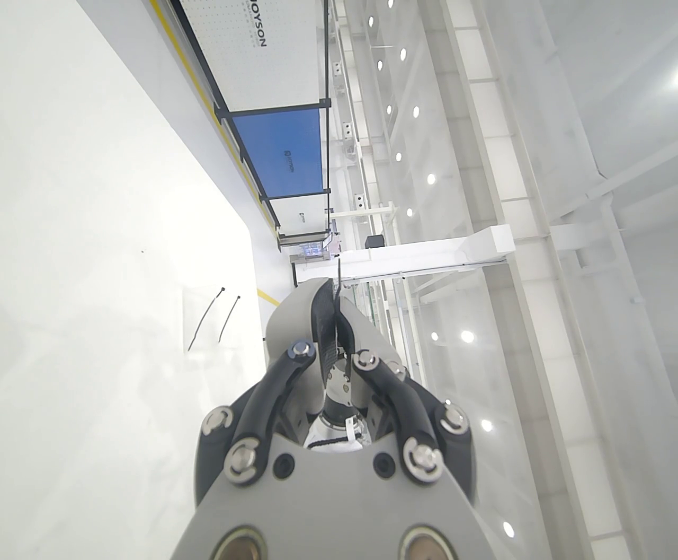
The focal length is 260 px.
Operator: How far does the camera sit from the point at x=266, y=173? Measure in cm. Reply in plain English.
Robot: From where the picture was taken, the point at x=266, y=173 is about 222.8 centimeters away.
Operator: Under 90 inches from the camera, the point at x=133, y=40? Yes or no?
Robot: Yes.
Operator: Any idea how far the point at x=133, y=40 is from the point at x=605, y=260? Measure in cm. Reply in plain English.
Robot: The actual distance between the point at x=133, y=40 and the point at x=605, y=260 is close to 343.8 centimeters.
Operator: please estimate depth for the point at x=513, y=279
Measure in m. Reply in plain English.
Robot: The z-distance from the camera to the point at x=513, y=279 is 2.629 meters.
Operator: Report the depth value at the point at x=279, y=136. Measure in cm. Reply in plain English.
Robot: Seen from the camera, the point at x=279, y=136 lies at a depth of 194.4 centimeters.
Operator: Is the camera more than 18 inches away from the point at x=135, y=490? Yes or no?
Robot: No.
